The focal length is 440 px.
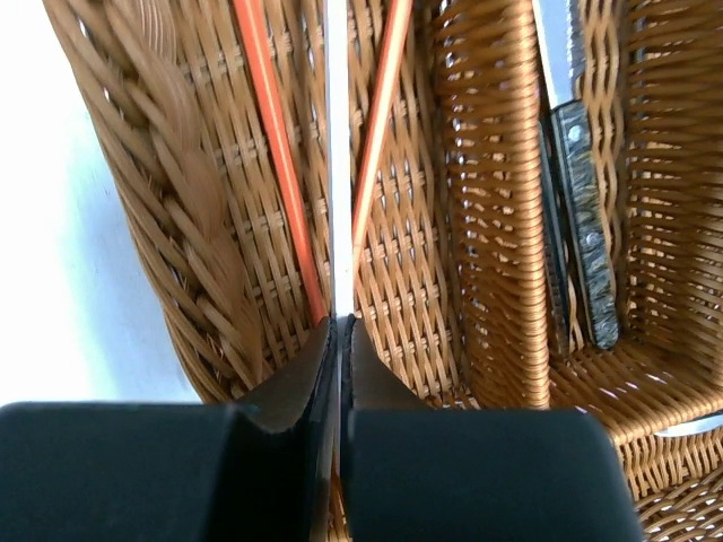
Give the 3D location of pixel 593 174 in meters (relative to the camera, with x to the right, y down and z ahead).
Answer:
(0.095, -0.043, 0.181)

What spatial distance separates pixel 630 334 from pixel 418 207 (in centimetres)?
12.7

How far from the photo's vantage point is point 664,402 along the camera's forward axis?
17.5 cm

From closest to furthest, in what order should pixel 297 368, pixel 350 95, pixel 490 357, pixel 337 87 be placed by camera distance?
pixel 297 368
pixel 337 87
pixel 350 95
pixel 490 357

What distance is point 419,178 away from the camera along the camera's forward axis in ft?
0.566

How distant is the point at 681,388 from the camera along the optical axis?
0.179 metres

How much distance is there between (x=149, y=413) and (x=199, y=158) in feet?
0.350

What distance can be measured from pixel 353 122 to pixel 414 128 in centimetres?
2.4

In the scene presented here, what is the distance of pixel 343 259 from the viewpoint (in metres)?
0.135

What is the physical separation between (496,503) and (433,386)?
0.586 feet

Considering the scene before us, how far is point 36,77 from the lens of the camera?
0.451 feet

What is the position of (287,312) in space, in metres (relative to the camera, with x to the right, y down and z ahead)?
(-0.029, 0.014, 0.174)

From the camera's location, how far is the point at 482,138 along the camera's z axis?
143mm

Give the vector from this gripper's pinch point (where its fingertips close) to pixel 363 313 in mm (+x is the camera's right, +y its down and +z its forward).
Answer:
(7, -2, 35)

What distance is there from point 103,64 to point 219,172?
0.196 ft

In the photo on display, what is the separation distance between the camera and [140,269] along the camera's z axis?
16.2 centimetres

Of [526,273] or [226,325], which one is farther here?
[526,273]

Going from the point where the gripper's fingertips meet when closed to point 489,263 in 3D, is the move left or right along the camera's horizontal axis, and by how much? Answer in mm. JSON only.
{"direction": "right", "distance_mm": 53}

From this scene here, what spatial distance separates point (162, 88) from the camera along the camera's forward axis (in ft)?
0.328

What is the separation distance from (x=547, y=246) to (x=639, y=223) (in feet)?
0.140

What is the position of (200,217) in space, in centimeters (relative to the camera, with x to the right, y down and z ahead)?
(-4.1, -1.5, 11.2)

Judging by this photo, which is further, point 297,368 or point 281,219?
point 281,219

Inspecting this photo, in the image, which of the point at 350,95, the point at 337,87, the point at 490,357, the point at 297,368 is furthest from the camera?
the point at 490,357

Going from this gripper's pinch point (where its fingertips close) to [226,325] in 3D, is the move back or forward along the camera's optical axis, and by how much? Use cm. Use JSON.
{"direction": "back", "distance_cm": 3.2}

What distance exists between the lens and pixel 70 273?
0.157 meters

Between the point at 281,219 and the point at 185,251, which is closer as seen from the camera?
the point at 185,251

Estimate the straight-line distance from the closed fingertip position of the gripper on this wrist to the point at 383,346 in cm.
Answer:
4.8
